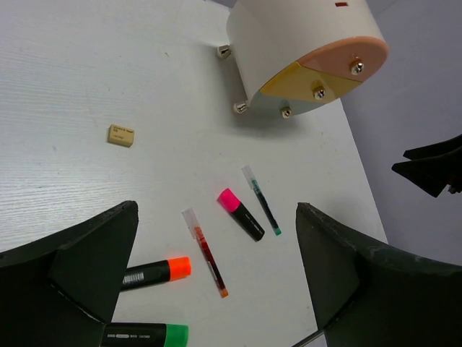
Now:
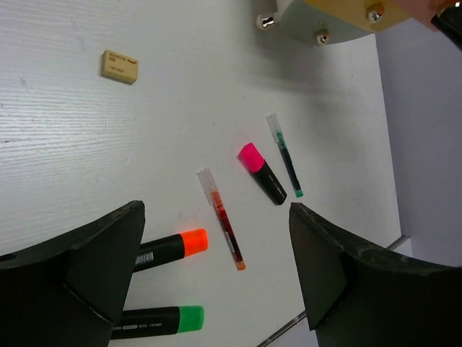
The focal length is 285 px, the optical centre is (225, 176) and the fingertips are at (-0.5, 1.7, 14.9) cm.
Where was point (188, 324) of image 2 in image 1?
[174, 341]
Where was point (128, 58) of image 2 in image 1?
[126, 129]
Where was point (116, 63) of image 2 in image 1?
[118, 133]
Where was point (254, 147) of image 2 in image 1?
[230, 191]
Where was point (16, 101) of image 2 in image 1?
[49, 160]
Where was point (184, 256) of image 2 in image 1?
[170, 280]
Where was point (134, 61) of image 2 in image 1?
[131, 130]
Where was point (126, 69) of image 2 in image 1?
[125, 137]
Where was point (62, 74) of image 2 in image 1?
[80, 142]
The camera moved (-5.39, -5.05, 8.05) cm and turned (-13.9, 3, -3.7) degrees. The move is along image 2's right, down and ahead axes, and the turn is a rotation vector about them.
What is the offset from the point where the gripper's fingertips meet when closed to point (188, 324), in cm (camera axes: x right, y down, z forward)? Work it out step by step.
In image 1: (174, 341)
Lens distortion: small
Corrected for the turn = (174, 341) rotated by (13.9, -3, 3.7) degrees = (157, 256)
Shift in y = 256 − 324 = -68 px
Pixels from centre = 256 − 176 = 80 px
Depth = (focal length × move down − pixels from centre × move ahead) / shift = (285 × (-5.05) − 80 × 8.05) / (-68) = (-1439.25 − 644) / (-68) = -2083.25 / (-68) = 30.6 cm
Right of the camera ≈ -4.0 cm
Down from the camera ≈ 16.1 cm
Offset = (right, down, depth) − fingertips = (-4.0, 16.1, 30.6) − (-0.5, 1.7, 14.9) = (-3.5, 14.4, 15.7) cm
Between the fingers? no
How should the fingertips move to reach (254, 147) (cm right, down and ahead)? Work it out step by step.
In image 1: (230, 191)
Lens distortion: small
Corrected for the turn = (230, 191) rotated by (13.9, -3, 3.7) degrees = (216, 121)
Shift in x = 216 − 254 = -38 px
Pixels from centre = 216 − 225 = -9 px
Depth = (focal length × move right − pixels from centre × move ahead) / shift = (285 × (-5.39) − (-9) × 8.05) / (-38) = (-1536.15 − (-72.45)) / (-38) = -1463.7 / (-38) = 38.5 cm
Right of the camera = (x − centre x) × depth / focal length = (254 − 225) × 38.5 / 285 = 3.9 cm
Down from the camera = (y − centre y) × depth / focal length = (147 − 176) × 38.5 / 285 = -3.9 cm
Offset = (right, down, depth) − fingertips = (3.9, -3.9, 38.5) − (-0.5, 1.7, 14.9) = (4.4, -5.6, 23.6) cm
Between the fingers? no
